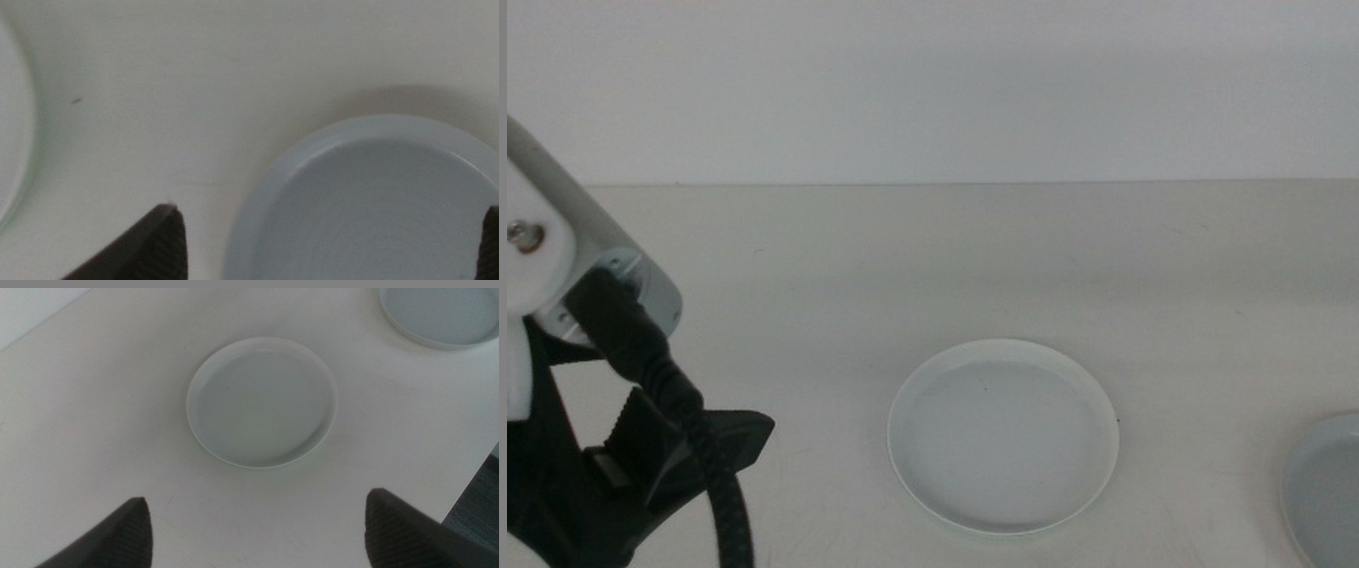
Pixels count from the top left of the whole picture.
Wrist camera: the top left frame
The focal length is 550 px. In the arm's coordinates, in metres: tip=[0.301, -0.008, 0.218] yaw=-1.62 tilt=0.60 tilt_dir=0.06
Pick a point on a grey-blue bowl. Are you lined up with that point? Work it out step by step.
Grey-blue bowl: pixel (385, 213)
Going straight down, the gripper lands at: (343, 242)
Offset right in the picture ~ 0.024 m
Offset up in the picture ~ 0.016 m
Picture right, in the arm's axes = (cos(yaw), sin(yaw)) = (cos(-1.62), sin(-1.62)) = (-0.049, -0.999)
Picture up, in the arm's axes = (-sin(yaw), cos(yaw)) = (0.999, -0.049)
Move = offset right * picture right + offset up * picture up = 0.024 * (-0.049, -0.999) + 0.016 * (0.999, -0.049) = (0.015, -0.025) m
Target = tip + move = (0.301, -0.008) + (0.015, -0.025) = (0.316, -0.033) m
Distance to move = sqrt(0.015**2 + (-0.025)**2) = 0.029 m
Lined up (within 0.02 m)? 0.029 >= 0.02, so no
